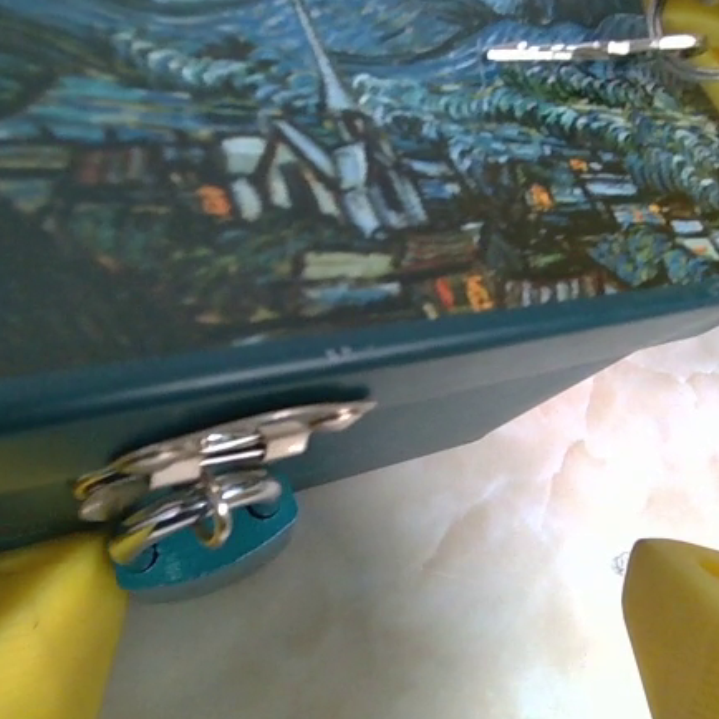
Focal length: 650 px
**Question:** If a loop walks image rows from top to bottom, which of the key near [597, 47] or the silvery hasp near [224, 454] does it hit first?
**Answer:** the key

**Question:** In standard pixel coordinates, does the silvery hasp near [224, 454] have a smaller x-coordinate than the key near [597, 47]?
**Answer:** yes

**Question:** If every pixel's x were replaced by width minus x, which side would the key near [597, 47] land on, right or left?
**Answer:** left

